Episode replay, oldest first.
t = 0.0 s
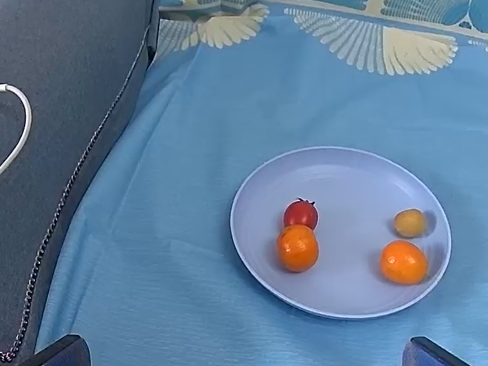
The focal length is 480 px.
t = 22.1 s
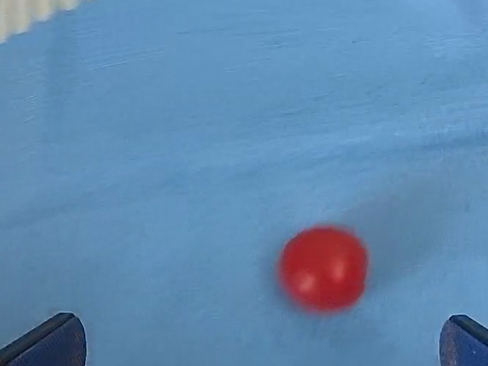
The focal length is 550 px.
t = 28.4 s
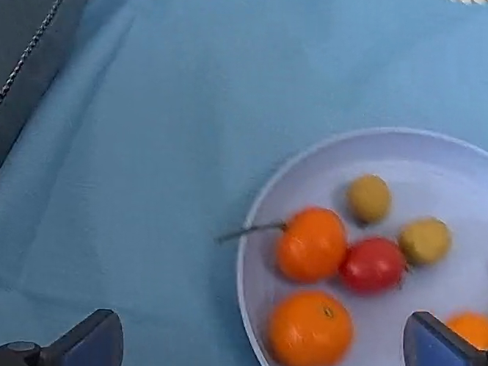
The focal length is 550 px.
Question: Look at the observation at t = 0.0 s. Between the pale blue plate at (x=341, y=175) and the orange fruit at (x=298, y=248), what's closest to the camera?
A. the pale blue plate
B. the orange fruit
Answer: B

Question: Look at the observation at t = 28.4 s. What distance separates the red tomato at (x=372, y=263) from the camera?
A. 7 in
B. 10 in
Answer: B

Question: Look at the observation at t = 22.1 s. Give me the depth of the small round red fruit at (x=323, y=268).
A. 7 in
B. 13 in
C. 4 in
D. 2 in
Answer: A

